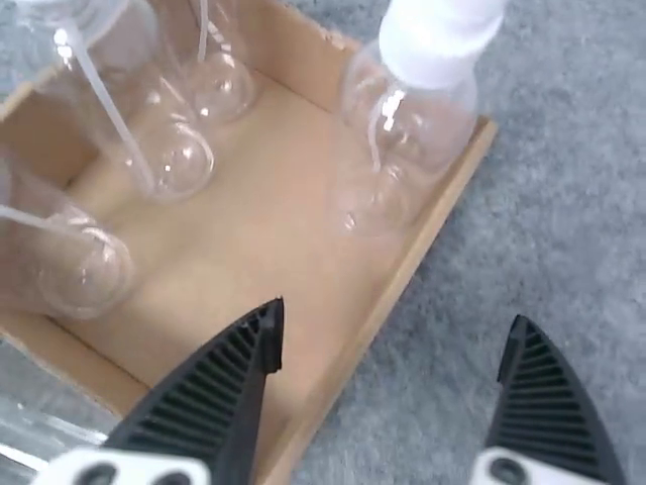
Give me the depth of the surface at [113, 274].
about 19.9 cm
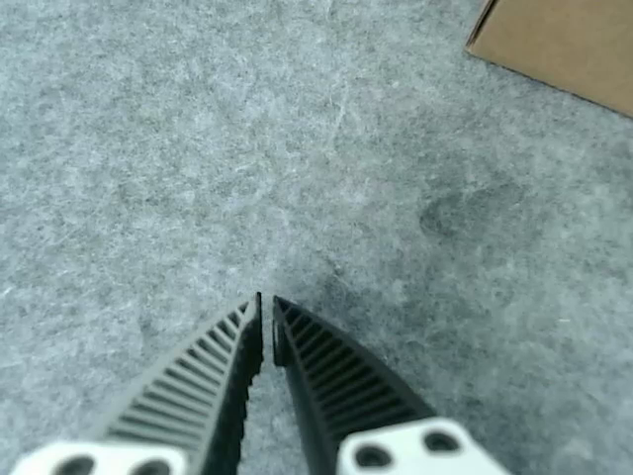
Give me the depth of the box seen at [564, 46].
about 17.4 cm
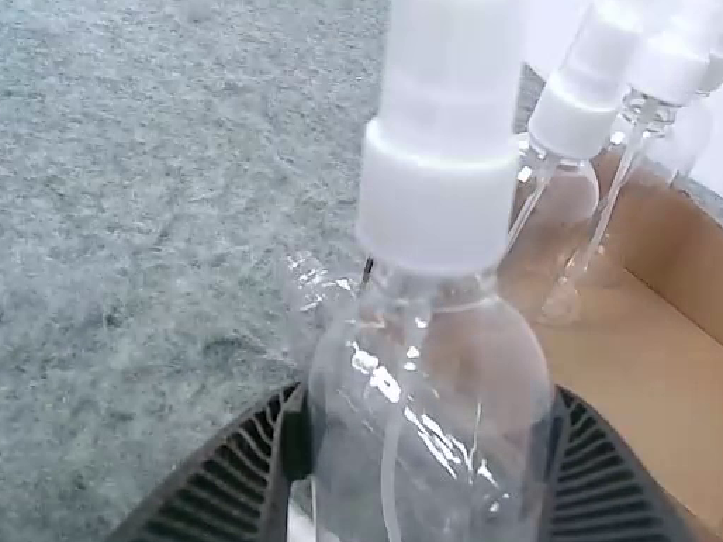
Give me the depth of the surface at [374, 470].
about 11.3 cm
